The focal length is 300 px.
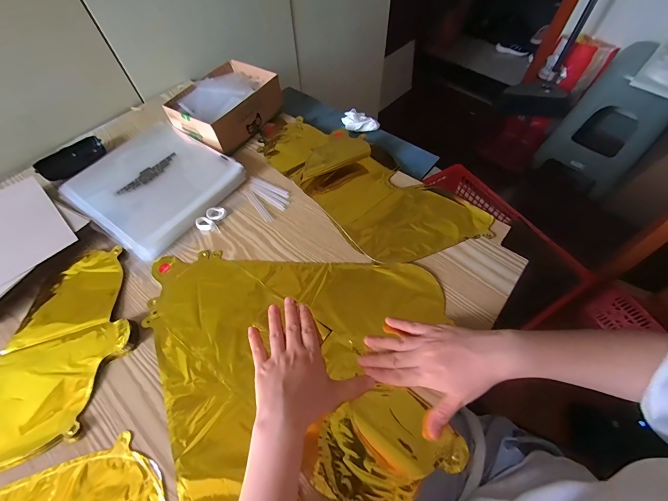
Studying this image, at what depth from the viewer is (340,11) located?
1356 mm

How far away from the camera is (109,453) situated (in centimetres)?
32.4

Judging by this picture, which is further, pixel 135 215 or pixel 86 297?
pixel 135 215

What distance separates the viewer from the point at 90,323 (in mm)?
393

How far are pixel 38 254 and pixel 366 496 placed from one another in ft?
1.811

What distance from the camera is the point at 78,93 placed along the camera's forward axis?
0.589m

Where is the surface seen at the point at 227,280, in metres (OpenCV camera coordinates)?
(-0.150, 0.043, 0.424)

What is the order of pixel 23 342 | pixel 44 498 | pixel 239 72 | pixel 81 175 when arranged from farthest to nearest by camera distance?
pixel 239 72
pixel 81 175
pixel 23 342
pixel 44 498

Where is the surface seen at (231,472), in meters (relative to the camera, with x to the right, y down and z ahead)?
(-0.108, 0.234, 0.316)

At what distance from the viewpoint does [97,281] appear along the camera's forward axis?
430 mm

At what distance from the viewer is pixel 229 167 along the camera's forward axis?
52.0cm

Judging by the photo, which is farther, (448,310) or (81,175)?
(81,175)

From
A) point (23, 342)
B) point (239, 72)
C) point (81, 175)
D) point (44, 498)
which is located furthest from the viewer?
point (239, 72)

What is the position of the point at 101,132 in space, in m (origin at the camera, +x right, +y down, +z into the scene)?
(-0.488, -0.248, 0.629)

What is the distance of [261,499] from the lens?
0.240 metres

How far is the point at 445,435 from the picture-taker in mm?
318

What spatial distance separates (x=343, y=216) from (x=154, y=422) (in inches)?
14.20

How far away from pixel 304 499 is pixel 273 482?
0.254ft

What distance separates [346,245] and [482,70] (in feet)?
7.822

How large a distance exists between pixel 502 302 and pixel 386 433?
0.743ft

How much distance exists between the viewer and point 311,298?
0.410 metres

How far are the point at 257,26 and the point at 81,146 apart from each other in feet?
1.906

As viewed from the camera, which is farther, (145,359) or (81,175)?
(81,175)
